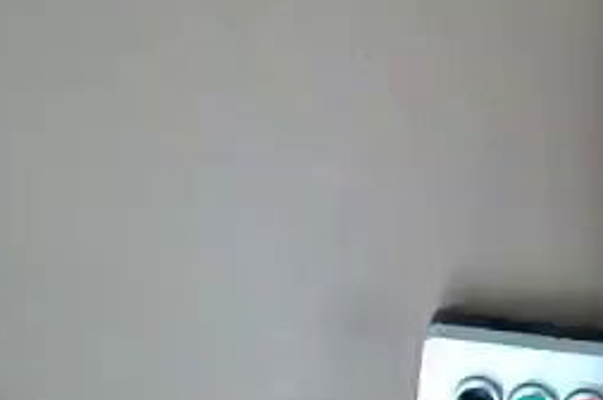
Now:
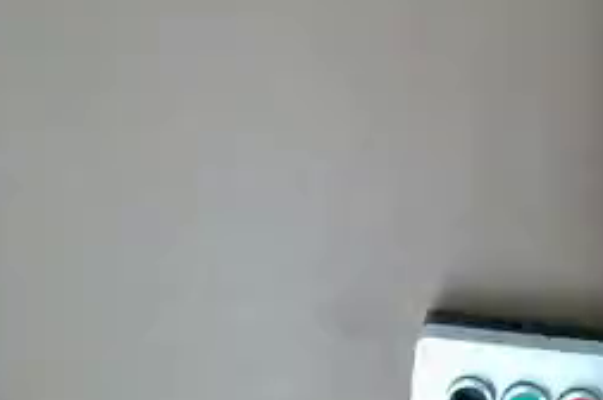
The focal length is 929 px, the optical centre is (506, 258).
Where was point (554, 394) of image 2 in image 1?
[561, 395]
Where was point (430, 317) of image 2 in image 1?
[437, 318]
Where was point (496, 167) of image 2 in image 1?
[504, 169]
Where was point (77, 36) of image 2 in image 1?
[87, 35]
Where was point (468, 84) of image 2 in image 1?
[477, 85]
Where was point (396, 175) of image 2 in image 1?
[404, 175]
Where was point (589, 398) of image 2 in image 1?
out of view
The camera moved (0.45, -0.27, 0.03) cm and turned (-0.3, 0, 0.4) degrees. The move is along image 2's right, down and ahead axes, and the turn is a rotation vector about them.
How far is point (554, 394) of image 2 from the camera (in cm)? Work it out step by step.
Match in image 1: (561, 395)
Lens distortion: small
Corrected for the turn = (561, 395) rotated by (0.3, 0, -0.4) degrees = (562, 390)
Parallax in x = 562 − 554 = 8 px, too small to triangulate
Depth ≈ 56.0 cm
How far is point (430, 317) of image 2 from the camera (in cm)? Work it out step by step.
Match in image 1: (437, 318)
Lens distortion: small
Corrected for the turn = (437, 318) rotated by (0.3, 0, -0.4) degrees = (437, 314)
Parallax in x = 437 − 430 = 7 px, too small to triangulate
Depth ≈ 62.0 cm
